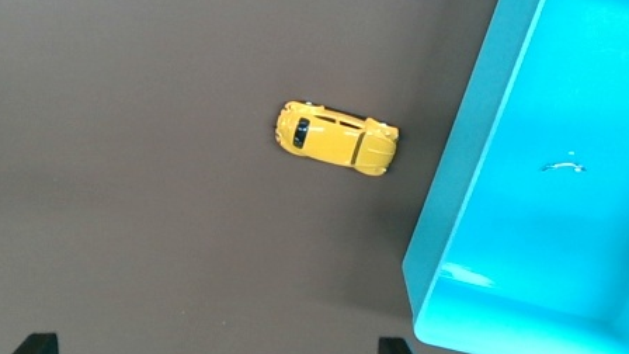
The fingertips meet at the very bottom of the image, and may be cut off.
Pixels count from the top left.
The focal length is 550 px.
Seen from the wrist camera, the yellow beetle car is offset from the fingertips by 6.0 cm right.
Along the tool axis, the yellow beetle car sits beyond the tool tip by 29.9 cm.
